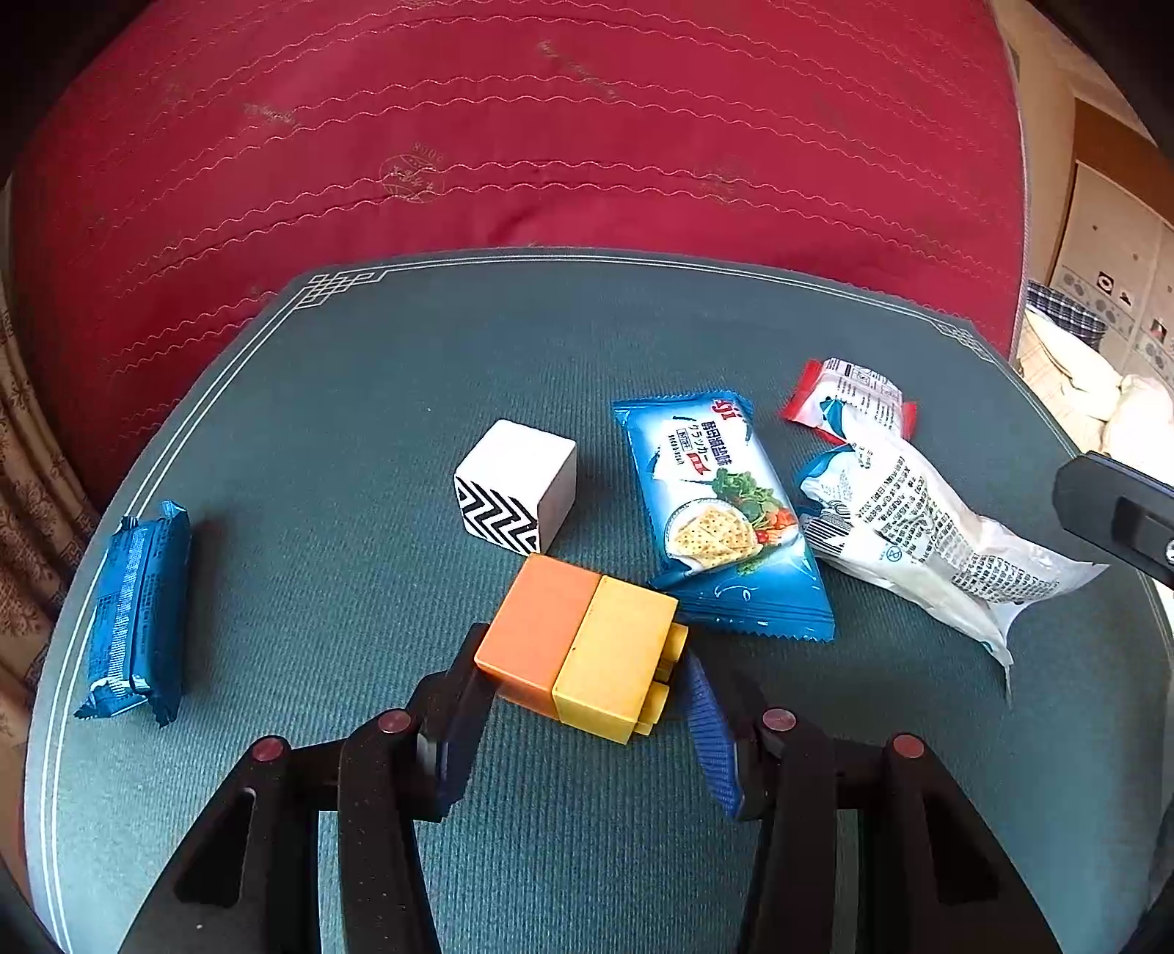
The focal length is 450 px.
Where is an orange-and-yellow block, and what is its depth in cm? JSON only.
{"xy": [580, 647], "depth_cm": 9.8}
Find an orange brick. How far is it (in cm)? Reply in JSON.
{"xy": [527, 641], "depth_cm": 9.9}
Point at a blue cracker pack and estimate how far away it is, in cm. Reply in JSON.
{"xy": [739, 568], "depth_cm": 12.8}
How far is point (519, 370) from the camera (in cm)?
22.7
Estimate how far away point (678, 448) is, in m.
0.162
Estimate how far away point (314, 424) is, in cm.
19.7
